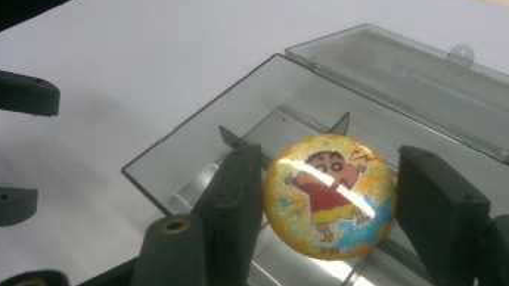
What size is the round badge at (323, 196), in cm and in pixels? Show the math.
True size ≈ 3.7 cm
Edge pixels: (264, 196), (394, 196)
Size in pixels = 394 − 264 = 130 px
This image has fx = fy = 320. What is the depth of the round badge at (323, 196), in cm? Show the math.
Distance = focal length × true size ÷ size in pixels = 320 × 3.7 ÷ 130 = 9.1 cm
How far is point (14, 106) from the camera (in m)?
0.19
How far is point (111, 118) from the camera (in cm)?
25.3
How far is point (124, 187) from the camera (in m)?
0.21
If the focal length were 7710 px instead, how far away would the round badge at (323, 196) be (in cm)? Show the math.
Distance = focal length × true size ÷ size in pixels = 7710 × 3.7 ÷ 130 = 219.4 cm
